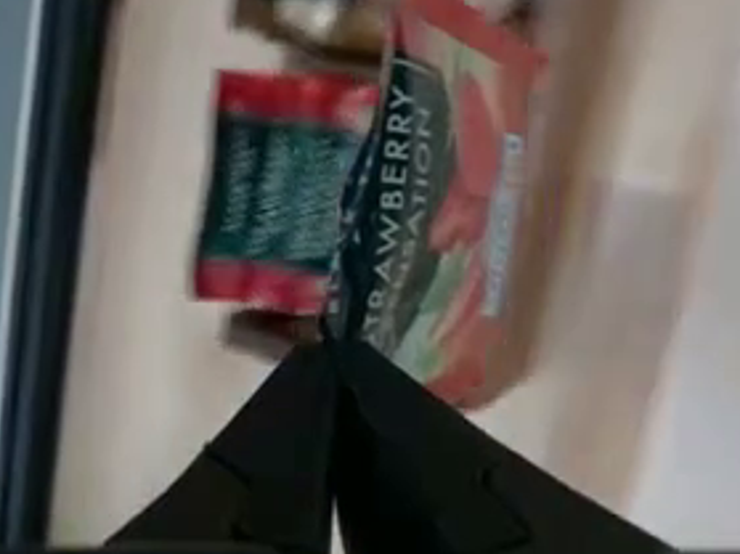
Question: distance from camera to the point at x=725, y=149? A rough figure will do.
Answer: I'd say 24 cm.

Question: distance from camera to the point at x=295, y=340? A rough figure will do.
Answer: I'd say 24 cm.

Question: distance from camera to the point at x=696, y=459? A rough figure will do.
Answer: I'd say 26 cm.

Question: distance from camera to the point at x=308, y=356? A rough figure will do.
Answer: I'd say 10 cm.

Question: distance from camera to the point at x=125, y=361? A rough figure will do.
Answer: I'd say 35 cm.

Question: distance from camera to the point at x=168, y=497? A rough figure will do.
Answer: I'd say 7 cm.

